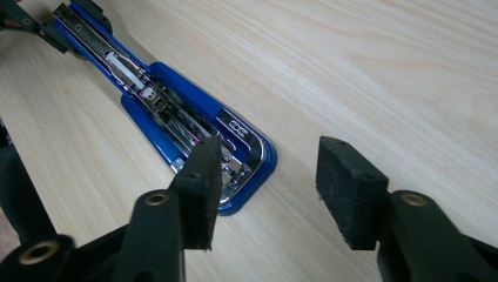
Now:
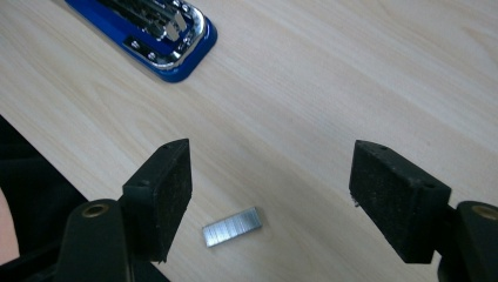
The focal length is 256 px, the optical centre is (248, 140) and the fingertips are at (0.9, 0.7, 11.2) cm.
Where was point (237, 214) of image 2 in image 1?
out of view
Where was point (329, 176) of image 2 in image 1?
out of view
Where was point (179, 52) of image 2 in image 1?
[235, 185]
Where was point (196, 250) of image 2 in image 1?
out of view
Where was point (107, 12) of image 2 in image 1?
[162, 133]
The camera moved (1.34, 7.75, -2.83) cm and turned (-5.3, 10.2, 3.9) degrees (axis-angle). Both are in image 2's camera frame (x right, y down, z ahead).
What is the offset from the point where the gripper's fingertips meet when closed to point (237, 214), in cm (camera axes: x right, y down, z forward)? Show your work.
In image 1: out of view, so can't triangulate
Depth ≈ 16.1 cm
Right of the camera = (x - centre x) × depth / focal length = (237 - 248) × 16.1 / 256 = -0.7 cm
Down from the camera = (y - centre y) × depth / focal length = (214 - 140) × 16.1 / 256 = 4.7 cm
From the fingertips = (right, down, depth) - fingertips = (-0.7, 4.7, 16.1) - (0.9, 0.7, 11.2) = (-1.6, 4.0, 4.9) cm
Is that point where the fingertips would close? no
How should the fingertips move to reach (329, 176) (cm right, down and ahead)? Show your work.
In image 1: out of view, so can't triangulate
Depth ≈ 16.6 cm
Right of the camera = (x - centre x) × depth / focal length = (329 - 248) × 16.6 / 256 = 5.3 cm
Down from the camera = (y - centre y) × depth / focal length = (176 - 140) × 16.6 / 256 = 2.3 cm
From the fingertips = (right, down, depth) - fingertips = (5.3, 2.3, 16.6) - (0.9, 0.7, 11.2) = (4.4, 1.6, 5.4) cm
Is that point where the fingertips would close? no
